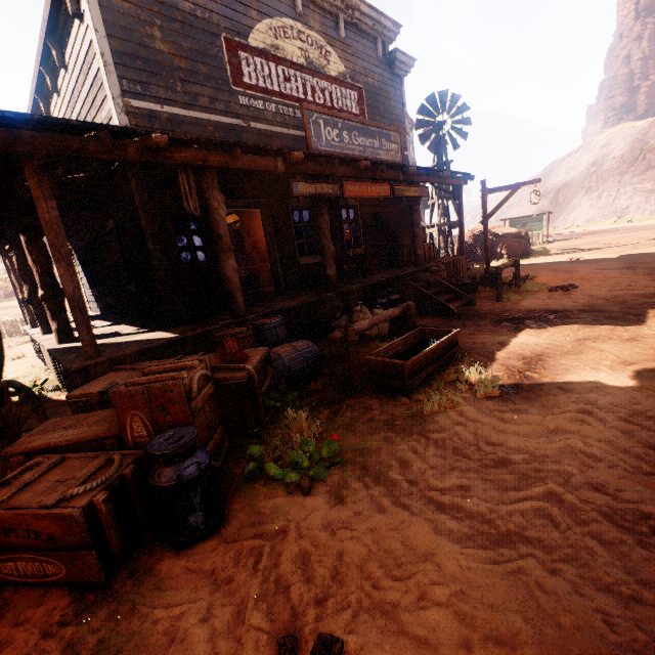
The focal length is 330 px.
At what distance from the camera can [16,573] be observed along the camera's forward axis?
2.24m

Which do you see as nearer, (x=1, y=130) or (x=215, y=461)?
(x=215, y=461)

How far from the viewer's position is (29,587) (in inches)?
88.0

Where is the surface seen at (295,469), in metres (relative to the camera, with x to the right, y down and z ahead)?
(-0.30, 1.33, 3.07)

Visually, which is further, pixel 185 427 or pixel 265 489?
pixel 265 489

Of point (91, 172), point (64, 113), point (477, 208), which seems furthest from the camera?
point (477, 208)

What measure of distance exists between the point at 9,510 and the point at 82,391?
163 cm

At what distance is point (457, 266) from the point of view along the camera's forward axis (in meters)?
11.7

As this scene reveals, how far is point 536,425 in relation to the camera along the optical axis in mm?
3176

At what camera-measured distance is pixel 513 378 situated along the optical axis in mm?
4230

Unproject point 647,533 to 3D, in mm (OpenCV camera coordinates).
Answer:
(1922, 1239, 1968)

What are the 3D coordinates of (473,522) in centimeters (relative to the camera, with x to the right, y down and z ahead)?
(99, 132, 222)

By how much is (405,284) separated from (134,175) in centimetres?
622

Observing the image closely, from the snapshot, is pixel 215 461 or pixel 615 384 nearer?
pixel 215 461

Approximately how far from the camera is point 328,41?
366 inches

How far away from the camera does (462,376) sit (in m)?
4.32

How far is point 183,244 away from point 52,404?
12.4ft

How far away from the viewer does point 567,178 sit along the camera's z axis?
5656cm

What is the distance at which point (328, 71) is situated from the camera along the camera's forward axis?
9359 mm

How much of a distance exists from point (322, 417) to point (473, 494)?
1886mm

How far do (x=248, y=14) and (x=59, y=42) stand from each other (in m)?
4.03

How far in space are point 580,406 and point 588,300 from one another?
5343mm

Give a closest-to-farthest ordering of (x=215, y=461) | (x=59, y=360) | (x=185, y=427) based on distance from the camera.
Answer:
1. (x=185, y=427)
2. (x=215, y=461)
3. (x=59, y=360)
